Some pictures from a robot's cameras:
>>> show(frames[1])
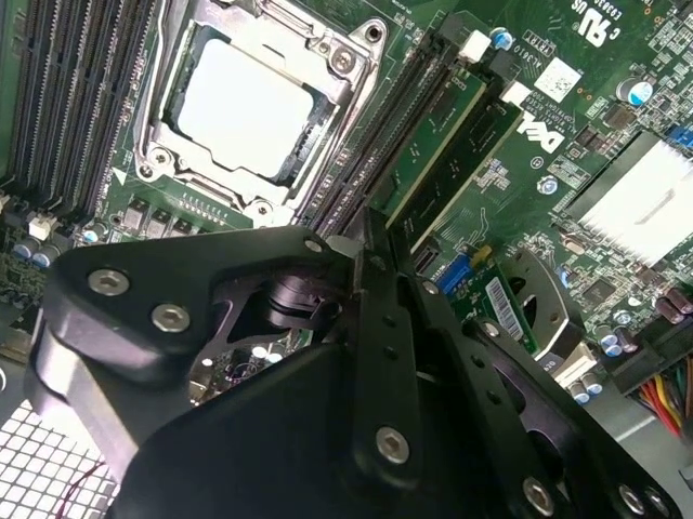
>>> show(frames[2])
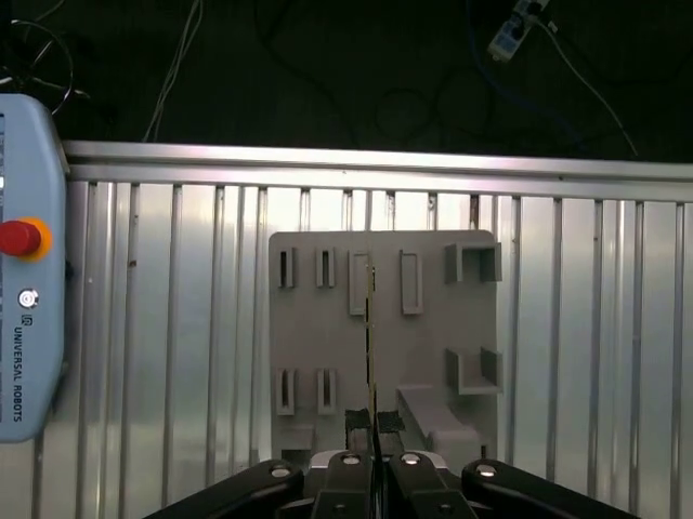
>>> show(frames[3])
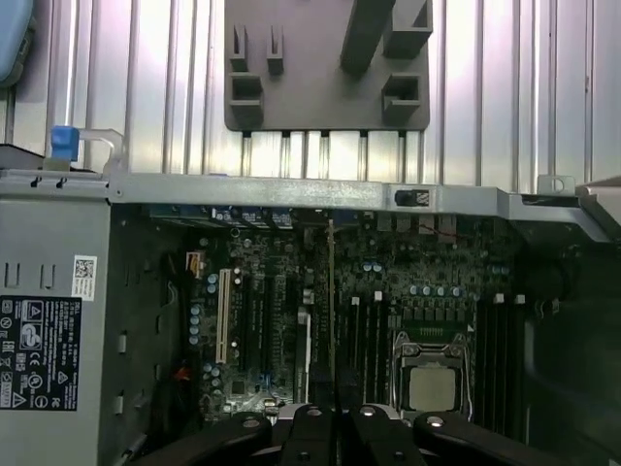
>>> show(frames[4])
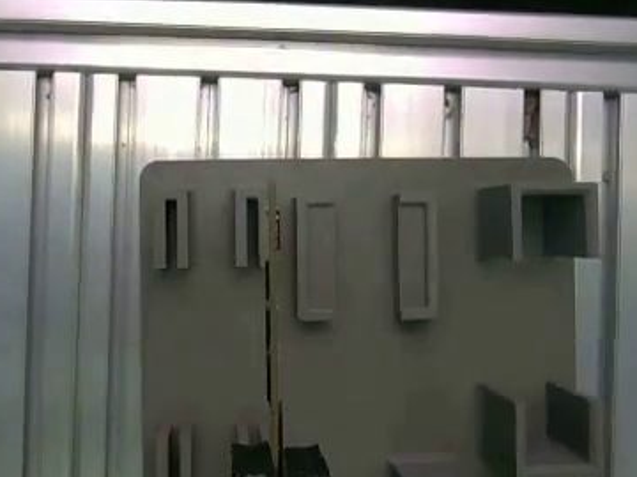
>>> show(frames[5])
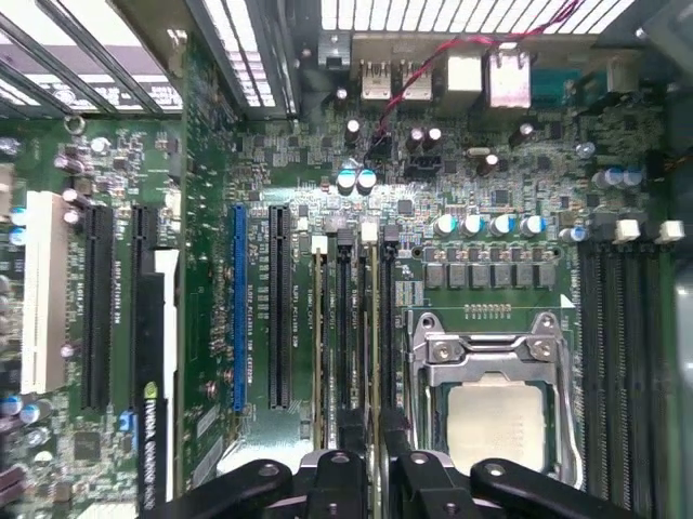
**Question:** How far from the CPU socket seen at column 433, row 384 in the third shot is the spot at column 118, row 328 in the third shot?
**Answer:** The spot at column 118, row 328 in the third shot and the CPU socket seen at column 433, row 384 in the third shot are 27.7 centimetres apart.

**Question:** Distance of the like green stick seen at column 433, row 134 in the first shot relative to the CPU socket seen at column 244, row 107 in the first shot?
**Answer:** The segment joining the CPU socket seen at column 244, row 107 in the first shot and the like green stick seen at column 433, row 134 in the first shot has a length of 7.1 centimetres.

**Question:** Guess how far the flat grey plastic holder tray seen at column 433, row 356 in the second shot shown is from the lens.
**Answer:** The z-distance from the camera to the flat grey plastic holder tray seen at column 433, row 356 in the second shot shown is 39.1 centimetres.

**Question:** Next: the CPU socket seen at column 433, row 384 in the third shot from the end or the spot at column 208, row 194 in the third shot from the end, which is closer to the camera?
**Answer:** When the CPU socket seen at column 433, row 384 in the third shot from the end and the spot at column 208, row 194 in the third shot from the end are compared by distance to the camera, the closer is the spot at column 208, row 194 in the third shot from the end.

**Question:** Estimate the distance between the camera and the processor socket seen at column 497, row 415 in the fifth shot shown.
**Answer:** The distance between the camera and the processor socket seen at column 497, row 415 in the fifth shot shown comes out to 18.9 centimetres.

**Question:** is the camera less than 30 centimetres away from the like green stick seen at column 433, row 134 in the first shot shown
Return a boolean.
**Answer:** True

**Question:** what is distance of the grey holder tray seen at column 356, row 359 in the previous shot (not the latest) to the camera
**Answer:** The distance between the lens and the grey holder tray seen at column 356, row 359 in the previous shot (not the latest) is 34.0 centimetres.

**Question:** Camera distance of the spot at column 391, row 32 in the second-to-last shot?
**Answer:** The image puts the spot at column 391, row 32 in the second-to-last shot at a depth of 34.5 centimetres.

